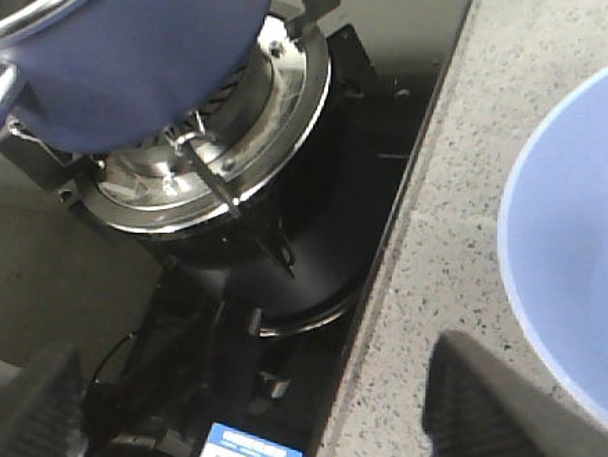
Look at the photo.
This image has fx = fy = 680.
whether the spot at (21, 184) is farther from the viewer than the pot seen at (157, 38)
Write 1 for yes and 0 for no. 1
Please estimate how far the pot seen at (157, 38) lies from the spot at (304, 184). 11.1 cm
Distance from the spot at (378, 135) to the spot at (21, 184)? 26.4 cm
